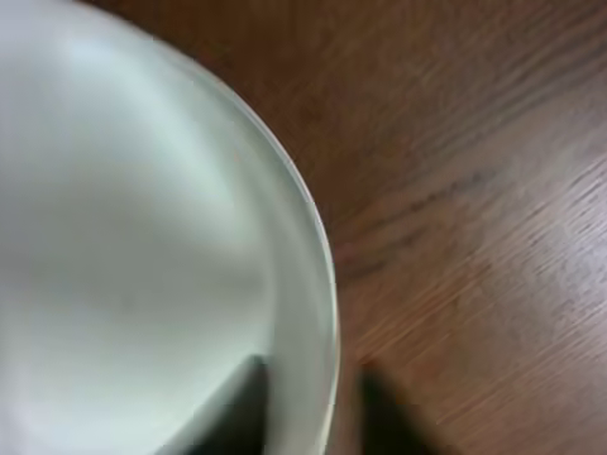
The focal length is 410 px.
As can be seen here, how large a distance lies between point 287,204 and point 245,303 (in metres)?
0.045

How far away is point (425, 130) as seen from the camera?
14.4 centimetres

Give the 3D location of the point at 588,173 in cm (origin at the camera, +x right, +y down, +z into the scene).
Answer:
(10.2, -1.9, 14.3)

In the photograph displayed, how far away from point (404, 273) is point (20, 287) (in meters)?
0.153

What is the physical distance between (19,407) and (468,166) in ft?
0.690

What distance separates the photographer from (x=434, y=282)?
0.519 feet

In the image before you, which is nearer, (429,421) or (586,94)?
(586,94)

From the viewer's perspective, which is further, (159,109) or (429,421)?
(429,421)

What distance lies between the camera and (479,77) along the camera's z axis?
0.453 ft

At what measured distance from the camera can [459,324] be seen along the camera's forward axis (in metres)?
0.162

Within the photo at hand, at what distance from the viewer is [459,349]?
165mm

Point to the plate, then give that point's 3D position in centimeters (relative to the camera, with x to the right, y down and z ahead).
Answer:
(100, 228), at (-7.8, 0.0, 16.0)

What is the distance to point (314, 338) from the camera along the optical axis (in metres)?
0.167

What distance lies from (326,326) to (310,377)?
0.077 ft

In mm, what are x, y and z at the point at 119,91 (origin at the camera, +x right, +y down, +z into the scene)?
(-65, -48, 144)

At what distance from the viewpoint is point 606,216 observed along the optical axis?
14.7 cm

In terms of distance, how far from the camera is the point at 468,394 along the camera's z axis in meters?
0.170
